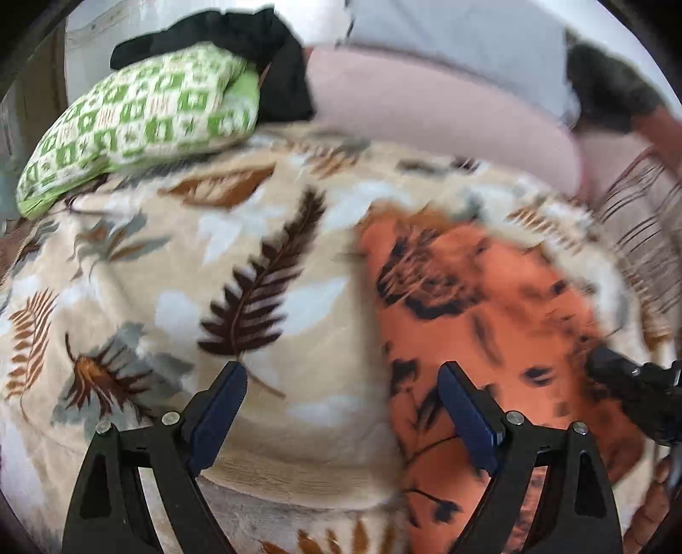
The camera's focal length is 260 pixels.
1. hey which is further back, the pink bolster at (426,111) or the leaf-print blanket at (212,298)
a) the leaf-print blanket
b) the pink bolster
b) the pink bolster
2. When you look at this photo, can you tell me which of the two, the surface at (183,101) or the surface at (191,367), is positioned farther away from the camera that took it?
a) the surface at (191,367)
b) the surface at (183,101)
b) the surface at (183,101)
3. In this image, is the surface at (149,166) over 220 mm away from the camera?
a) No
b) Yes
b) Yes
